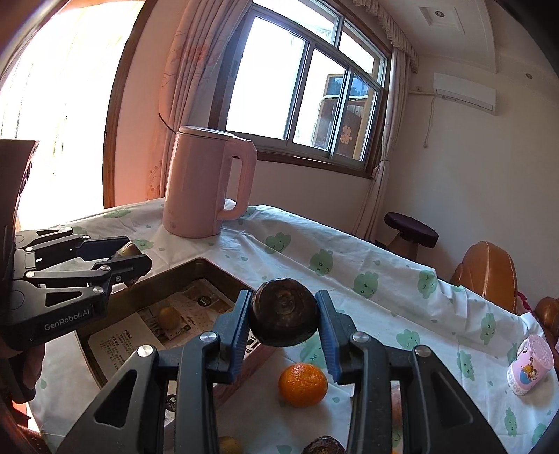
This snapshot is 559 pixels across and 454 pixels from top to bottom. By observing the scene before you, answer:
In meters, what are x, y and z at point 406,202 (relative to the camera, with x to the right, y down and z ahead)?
(1.432, -0.444, 2.141)

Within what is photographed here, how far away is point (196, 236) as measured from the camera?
1.360 feet

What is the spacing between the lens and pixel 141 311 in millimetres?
214

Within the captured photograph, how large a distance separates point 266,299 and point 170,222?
376mm

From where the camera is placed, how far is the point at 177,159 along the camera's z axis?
358 millimetres

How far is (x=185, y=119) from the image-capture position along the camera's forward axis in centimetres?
78.2

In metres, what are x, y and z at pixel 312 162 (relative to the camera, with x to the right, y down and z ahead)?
(0.229, -0.586, 1.533)

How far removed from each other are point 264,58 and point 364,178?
155.1 centimetres

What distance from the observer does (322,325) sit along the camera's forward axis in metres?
0.092

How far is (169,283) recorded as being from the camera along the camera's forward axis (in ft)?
0.809

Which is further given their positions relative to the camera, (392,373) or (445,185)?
(445,185)

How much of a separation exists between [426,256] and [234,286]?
246.3 centimetres

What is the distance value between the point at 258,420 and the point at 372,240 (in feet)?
8.018

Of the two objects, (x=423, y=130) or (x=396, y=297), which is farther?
(x=423, y=130)

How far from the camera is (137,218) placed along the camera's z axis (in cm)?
39.3

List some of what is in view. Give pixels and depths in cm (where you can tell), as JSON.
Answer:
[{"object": "orange", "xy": [303, 383], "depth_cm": 15.7}, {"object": "small yellow fruit", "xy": [169, 316], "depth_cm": 20.5}, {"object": "small pink cup", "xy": [531, 363]}]

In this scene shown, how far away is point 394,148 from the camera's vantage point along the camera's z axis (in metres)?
2.096

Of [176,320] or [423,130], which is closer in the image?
[176,320]
